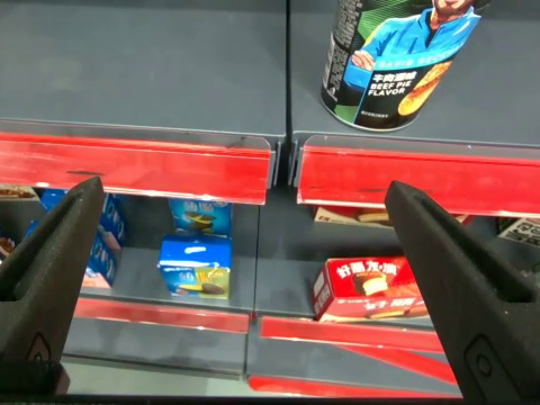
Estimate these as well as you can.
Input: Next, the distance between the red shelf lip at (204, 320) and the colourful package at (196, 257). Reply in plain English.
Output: roughly 155 mm
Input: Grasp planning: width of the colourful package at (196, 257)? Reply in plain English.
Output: Somewhere near 99 mm.
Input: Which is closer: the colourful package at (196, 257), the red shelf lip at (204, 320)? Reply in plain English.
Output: The closer one is the colourful package.
